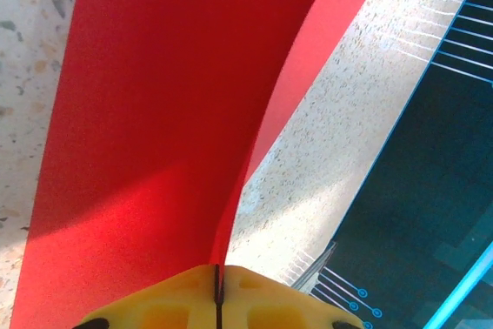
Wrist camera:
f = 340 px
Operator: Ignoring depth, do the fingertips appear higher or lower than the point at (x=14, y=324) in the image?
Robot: higher
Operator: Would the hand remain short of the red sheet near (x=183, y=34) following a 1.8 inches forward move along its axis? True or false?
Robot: false
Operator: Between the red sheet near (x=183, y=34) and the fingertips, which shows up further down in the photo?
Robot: the fingertips
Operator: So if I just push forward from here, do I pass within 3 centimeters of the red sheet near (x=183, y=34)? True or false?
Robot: false
